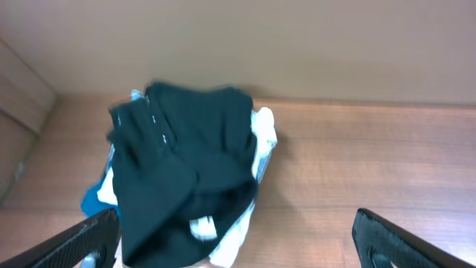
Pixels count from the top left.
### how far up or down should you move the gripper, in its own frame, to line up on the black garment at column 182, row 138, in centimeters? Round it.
Down 7cm

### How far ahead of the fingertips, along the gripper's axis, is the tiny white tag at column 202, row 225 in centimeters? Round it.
15cm

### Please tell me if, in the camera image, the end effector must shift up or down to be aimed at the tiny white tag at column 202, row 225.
Down

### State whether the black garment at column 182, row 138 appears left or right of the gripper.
Left

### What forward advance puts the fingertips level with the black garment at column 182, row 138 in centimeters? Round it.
21cm

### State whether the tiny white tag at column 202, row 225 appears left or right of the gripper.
Left

